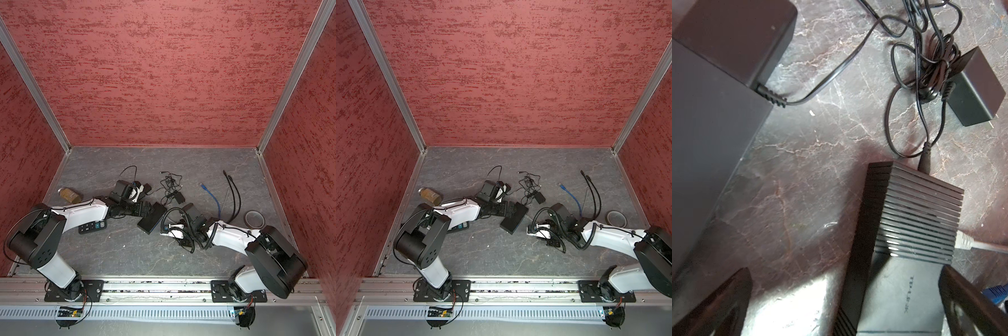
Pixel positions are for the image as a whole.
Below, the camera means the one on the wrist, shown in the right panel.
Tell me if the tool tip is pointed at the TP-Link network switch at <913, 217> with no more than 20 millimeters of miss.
no
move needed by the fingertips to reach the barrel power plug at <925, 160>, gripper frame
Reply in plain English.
My fingers reach the barrel power plug at <925, 160> once I move 61 millimeters to the right, 30 millimeters up and 67 millimeters forward.
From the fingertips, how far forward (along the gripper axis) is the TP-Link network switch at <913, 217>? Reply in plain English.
In the gripper's forward direction, the gap from the tips to the TP-Link network switch at <913, 217> measures 34 millimeters.
